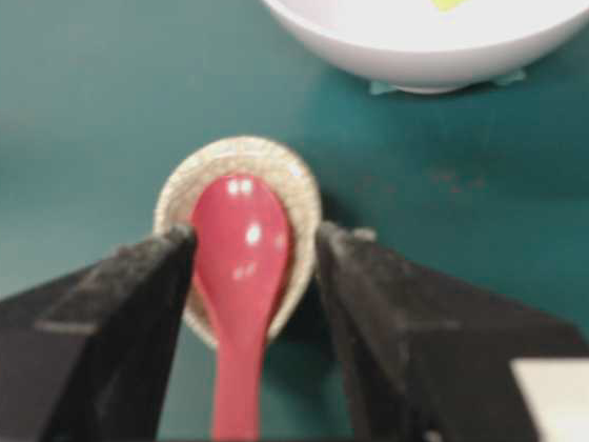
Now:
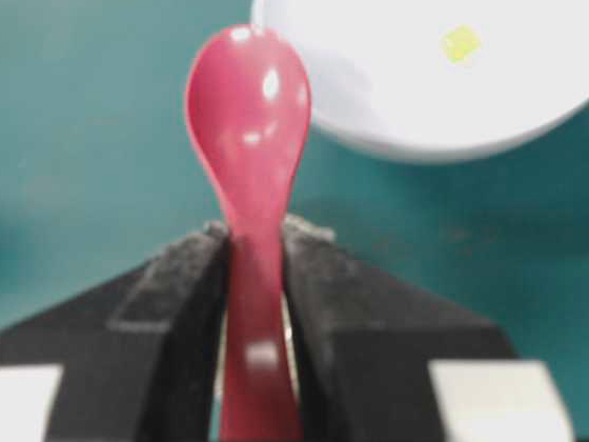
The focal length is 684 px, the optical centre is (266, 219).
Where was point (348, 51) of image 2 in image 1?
out of view
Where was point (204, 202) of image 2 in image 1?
[182, 136]
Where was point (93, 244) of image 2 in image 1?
[61, 172]
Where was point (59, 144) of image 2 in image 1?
[37, 78]
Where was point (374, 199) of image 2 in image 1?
[359, 138]
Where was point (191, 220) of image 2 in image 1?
[172, 153]
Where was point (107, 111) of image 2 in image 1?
[90, 49]
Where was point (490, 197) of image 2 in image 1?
[478, 139]
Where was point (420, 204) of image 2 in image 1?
[405, 144]
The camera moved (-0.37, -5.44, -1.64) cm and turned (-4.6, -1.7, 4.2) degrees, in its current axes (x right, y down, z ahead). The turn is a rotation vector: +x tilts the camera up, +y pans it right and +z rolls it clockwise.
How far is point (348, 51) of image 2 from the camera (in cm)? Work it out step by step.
In image 1: out of view, so can't triangulate
Depth ≈ 32.4 cm
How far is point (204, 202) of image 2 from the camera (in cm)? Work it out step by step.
In image 1: (182, 136)
Lens distortion: small
With the camera's turn undone = (182, 136) rotated by (4.6, 1.7, -4.2) degrees = (194, 86)
Disparity in y = 86 - 202 = -116 px
Pixels from centre = 86 - 219 = -133 px
Depth = (focal length × move down - pixels from centre × move ahead) / disparity = (684 × (-5.44) - (-133) × (-1.64)) / (-116) = (-3720.96 - 218.12) / (-116) = -3939.08 / (-116) = 34.0 cm
